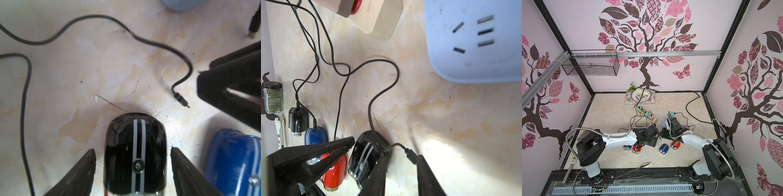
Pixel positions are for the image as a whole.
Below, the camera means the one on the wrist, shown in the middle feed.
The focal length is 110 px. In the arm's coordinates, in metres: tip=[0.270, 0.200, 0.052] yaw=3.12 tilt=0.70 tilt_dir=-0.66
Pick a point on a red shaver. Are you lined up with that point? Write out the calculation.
Red shaver: at (334, 172)
Spot straight below the gripper: (423, 143)
Gap right in the picture ~ -0.160 m
Gap up in the picture ~ -0.085 m
Picture right, in the arm's axes = (cos(yaw), sin(yaw)) = (cos(3.12), sin(3.12)) = (-1.000, 0.022)
Picture up, in the arm's axes = (-sin(yaw), cos(yaw)) = (-0.022, -1.000)
Move = gap right * picture right + gap up * picture up = -0.160 * (-1.000, 0.022) + (-0.085) * (-0.022, -1.000) = (0.162, 0.081) m
Target = tip + move = (0.270, 0.200) + (0.162, 0.081) = (0.432, 0.281) m
Distance to move = sqrt(0.162**2 + 0.081**2) = 0.181 m
Lined up (within 0.02 m)? 0.181 >= 0.02, so no
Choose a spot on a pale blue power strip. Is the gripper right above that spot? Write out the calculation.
Pale blue power strip: at (498, 52)
Spot straight below the gripper: (423, 143)
Gap right in the picture ~ 0.059 m
Gap up in the picture ~ 0.077 m
Picture right, in the arm's axes = (cos(yaw), sin(yaw)) = (cos(3.12), sin(3.12)) = (-1.000, 0.022)
Picture up, in the arm's axes = (-sin(yaw), cos(yaw)) = (-0.022, -1.000)
Move = gap right * picture right + gap up * picture up = 0.059 * (-1.000, 0.022) + 0.077 * (-0.022, -1.000) = (-0.061, -0.076) m
Target = tip + move = (0.270, 0.200) + (-0.061, -0.076) = (0.209, 0.124) m
Distance to move = sqrt((-0.061)**2 + (-0.076)**2) = 0.097 m
Lined up (within 0.02 m)? 0.097 >= 0.02, so no
